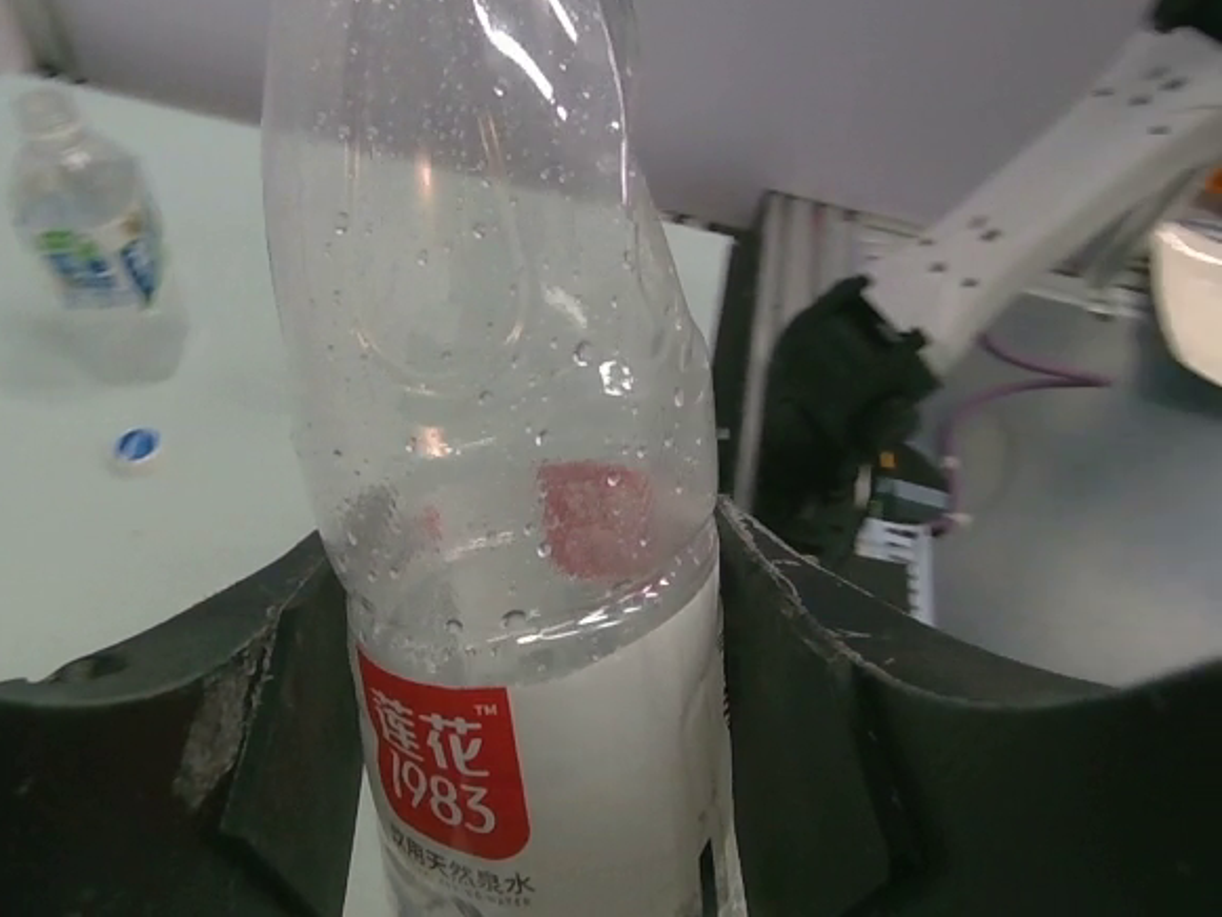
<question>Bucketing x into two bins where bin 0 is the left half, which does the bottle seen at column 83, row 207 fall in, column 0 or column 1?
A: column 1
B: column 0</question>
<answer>B</answer>
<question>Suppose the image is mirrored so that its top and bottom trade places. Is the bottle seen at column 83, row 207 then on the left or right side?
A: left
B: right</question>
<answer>A</answer>
